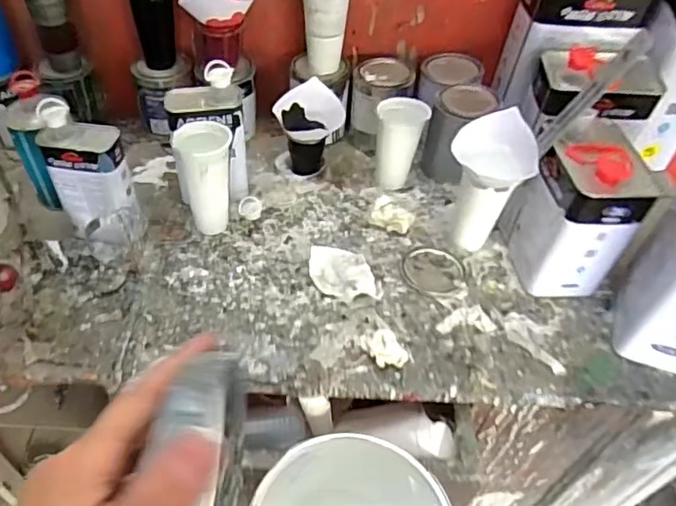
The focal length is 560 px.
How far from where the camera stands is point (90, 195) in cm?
80.8

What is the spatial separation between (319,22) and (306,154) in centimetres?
20.1

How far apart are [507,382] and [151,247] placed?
1.805ft

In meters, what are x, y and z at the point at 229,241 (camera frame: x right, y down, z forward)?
(-0.173, -0.017, 0.882)

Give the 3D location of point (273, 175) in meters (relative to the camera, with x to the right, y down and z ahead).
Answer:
(-0.116, -0.134, 1.002)

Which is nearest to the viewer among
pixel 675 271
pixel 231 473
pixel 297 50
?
pixel 231 473

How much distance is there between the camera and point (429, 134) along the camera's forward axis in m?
0.997

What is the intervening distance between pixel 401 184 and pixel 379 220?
10.6 cm

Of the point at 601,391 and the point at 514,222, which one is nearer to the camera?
the point at 601,391

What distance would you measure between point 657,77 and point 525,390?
1.726 feet

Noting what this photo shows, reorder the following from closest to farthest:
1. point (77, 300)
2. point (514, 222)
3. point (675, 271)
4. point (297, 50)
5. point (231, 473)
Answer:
point (231, 473) < point (675, 271) < point (77, 300) < point (514, 222) < point (297, 50)

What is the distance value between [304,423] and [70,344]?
0.350m

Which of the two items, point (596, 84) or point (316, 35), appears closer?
point (596, 84)

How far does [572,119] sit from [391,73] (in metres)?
0.317

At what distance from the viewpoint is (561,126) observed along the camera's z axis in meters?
0.784

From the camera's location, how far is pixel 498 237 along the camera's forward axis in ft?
3.037

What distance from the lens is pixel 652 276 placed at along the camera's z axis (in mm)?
763

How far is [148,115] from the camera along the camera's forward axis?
100.9 centimetres

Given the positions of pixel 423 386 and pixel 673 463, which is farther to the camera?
pixel 673 463

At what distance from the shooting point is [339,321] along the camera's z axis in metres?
0.781

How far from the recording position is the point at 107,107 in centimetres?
103.9

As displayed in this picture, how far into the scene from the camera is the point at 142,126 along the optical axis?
1.096 m

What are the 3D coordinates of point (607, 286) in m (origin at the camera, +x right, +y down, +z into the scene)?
(0.385, 0.053, 0.872)
